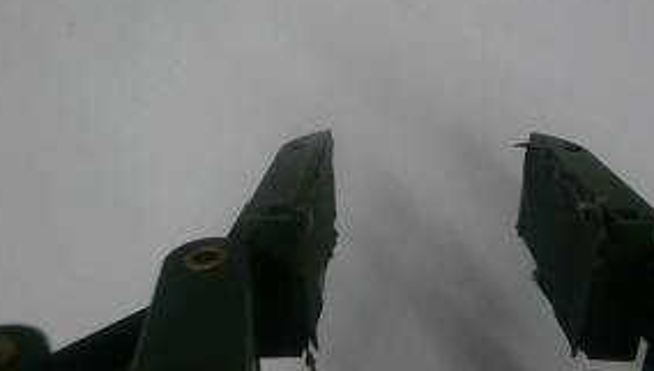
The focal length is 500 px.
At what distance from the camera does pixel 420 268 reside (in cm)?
15.0

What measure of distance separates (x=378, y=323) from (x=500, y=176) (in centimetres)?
6.0

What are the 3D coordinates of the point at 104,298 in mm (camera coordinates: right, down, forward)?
(-66, 33, 160)

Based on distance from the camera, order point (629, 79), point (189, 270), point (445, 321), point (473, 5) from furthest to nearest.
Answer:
point (473, 5) → point (629, 79) → point (445, 321) → point (189, 270)

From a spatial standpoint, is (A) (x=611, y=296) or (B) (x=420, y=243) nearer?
(A) (x=611, y=296)

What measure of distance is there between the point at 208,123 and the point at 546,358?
0.131 metres

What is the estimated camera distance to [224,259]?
7.2cm

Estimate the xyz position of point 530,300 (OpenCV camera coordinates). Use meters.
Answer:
(0.059, 0.034, 0.143)

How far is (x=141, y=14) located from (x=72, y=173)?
0.069 meters

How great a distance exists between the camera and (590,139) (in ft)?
0.519

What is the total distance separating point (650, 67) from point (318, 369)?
0.151 metres

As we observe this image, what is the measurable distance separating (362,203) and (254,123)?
0.159ft

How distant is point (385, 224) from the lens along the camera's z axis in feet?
0.515

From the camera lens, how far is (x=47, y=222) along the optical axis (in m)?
0.172

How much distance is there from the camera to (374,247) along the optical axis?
15.5 cm

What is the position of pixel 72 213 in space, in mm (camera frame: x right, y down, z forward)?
(-82, 9, 172)

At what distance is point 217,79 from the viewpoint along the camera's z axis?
186 millimetres

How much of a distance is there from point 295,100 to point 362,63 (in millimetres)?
28

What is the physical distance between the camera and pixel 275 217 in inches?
2.96

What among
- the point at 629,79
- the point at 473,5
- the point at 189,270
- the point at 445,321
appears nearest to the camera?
the point at 189,270

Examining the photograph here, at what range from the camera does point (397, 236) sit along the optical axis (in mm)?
155

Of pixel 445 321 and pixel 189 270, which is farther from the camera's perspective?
pixel 445 321

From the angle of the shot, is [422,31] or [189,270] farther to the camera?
[422,31]
